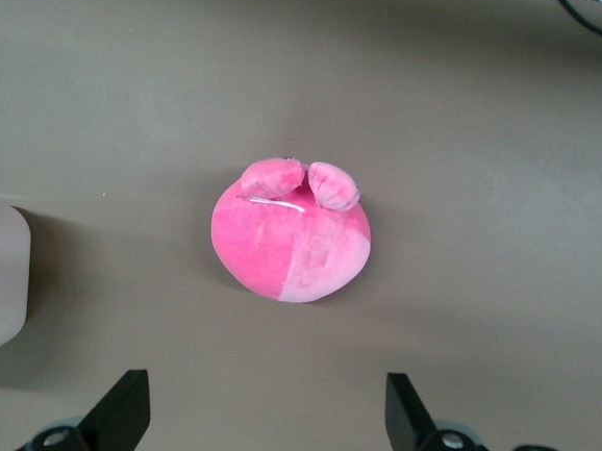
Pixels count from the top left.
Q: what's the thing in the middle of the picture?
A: a pink plush toy
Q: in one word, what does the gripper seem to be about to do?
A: grasping
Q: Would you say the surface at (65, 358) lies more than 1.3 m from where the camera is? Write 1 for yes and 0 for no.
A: 0
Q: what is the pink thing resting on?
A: a plain grey surface
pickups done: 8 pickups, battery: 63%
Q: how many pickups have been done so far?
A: 8 pickups have been done so far.
